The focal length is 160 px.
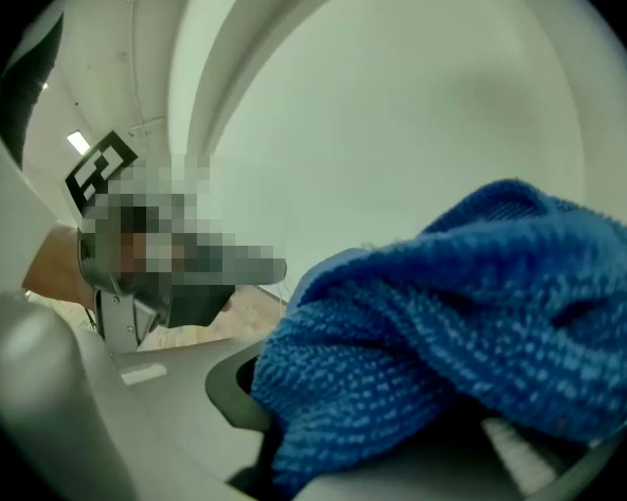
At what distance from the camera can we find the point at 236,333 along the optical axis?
1091mm

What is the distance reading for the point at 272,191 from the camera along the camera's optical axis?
0.695 metres

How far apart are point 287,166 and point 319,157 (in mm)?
162

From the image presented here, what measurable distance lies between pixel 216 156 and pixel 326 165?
1020mm

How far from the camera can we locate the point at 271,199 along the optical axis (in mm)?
730

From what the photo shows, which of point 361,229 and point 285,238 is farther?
point 285,238

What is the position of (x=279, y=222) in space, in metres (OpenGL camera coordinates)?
(-0.168, 0.134, -0.768)

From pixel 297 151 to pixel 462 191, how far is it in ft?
1.612

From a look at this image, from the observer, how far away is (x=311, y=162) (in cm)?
47.6

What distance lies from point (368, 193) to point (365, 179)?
0.122 ft

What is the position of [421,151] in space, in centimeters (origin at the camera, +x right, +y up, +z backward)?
(22.6, 21.0, -26.6)

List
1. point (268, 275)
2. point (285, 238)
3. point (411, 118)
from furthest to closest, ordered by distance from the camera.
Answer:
1. point (285, 238)
2. point (411, 118)
3. point (268, 275)

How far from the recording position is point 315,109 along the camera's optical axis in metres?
0.372

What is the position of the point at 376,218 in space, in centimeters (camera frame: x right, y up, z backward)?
(17.5, 8.9, -42.1)

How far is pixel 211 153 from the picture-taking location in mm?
1044

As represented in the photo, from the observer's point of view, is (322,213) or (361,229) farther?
(322,213)

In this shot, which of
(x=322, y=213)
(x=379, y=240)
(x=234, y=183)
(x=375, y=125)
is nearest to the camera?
(x=375, y=125)

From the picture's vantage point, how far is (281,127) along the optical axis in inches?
19.03

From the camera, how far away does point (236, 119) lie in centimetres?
63.0

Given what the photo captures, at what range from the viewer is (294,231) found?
28.14 inches

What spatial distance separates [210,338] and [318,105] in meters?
1.570

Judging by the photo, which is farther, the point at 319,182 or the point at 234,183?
the point at 234,183

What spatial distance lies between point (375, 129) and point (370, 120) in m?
0.027
